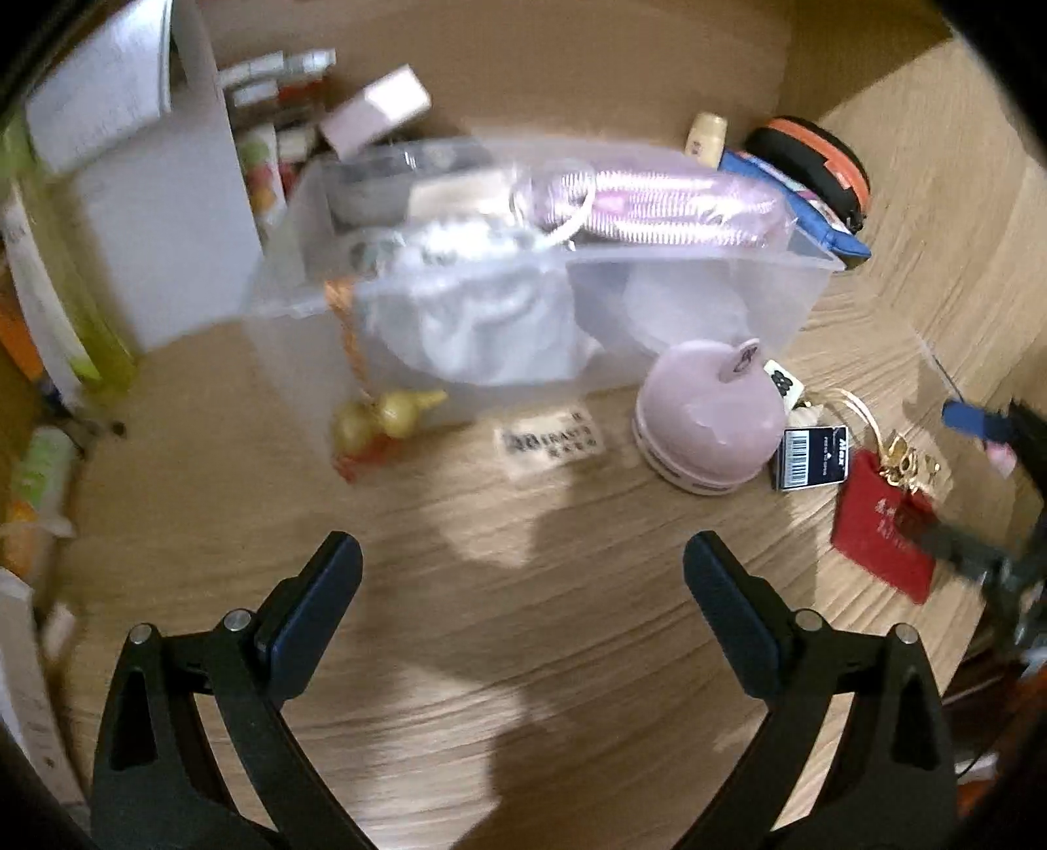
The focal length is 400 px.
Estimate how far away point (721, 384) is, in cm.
13.2
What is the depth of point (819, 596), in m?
0.12
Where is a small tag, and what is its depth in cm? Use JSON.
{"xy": [536, 444], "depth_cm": 14.8}
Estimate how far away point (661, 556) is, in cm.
13.4
